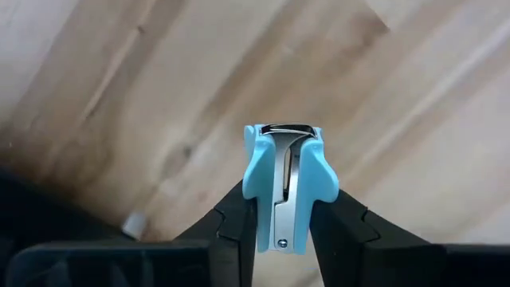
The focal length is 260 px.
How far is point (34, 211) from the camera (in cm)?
14.2
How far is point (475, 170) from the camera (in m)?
0.150
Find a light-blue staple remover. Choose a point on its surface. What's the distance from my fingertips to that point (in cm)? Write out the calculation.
Where the fingertips would meet: at (280, 190), depth ≈ 11.0 cm
Light-blue staple remover: at (291, 179), depth ≈ 8.5 cm
Forward = object depth - fingertip depth = 8.5 - 11.0 = -2.5 cm
Right of the fingertips ≈ 0.1 cm
Down from the fingertips ≈ -0.8 cm
Distance = √(forward² + right² + down²) = √((-2.5)² + 0.1² + (-0.8)²) = 2.6 cm
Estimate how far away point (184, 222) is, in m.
0.156
